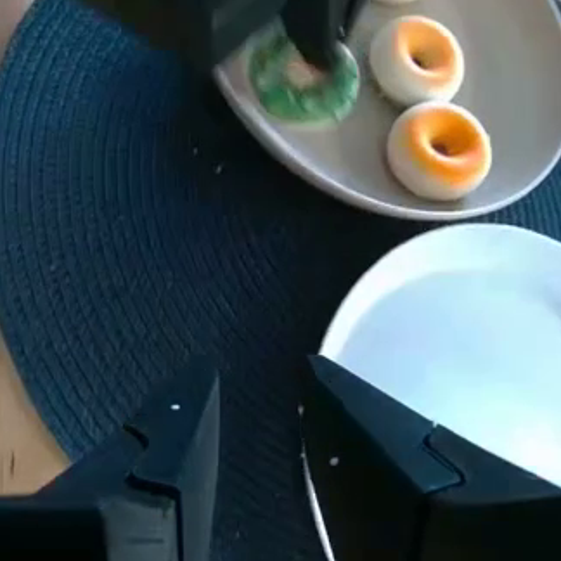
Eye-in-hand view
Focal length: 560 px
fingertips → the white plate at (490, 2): 28.5 centimeters
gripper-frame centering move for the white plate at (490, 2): 13.6 centimeters right; 9.0 centimeters up
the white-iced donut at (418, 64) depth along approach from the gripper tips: 20.0 centimeters
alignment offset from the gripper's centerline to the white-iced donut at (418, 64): 8.9 centimeters right; 5.8 centimeters up
